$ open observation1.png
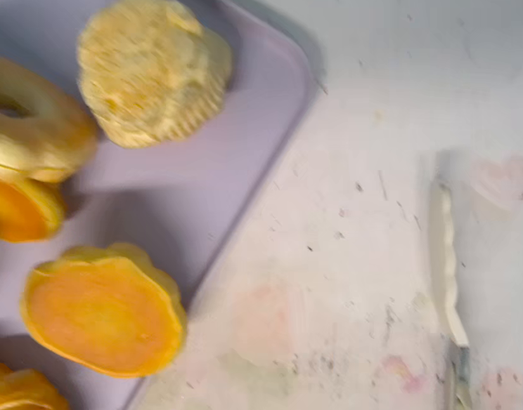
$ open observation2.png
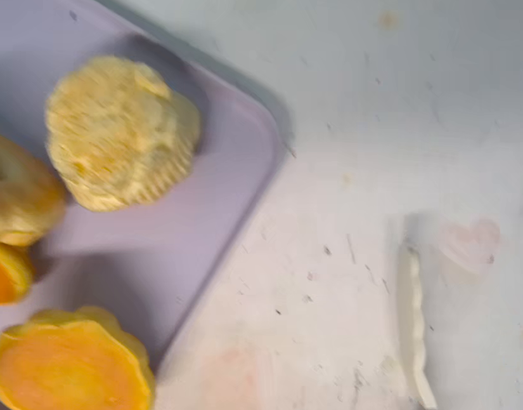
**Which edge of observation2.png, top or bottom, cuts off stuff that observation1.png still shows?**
bottom

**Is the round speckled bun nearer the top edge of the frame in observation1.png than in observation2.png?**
yes

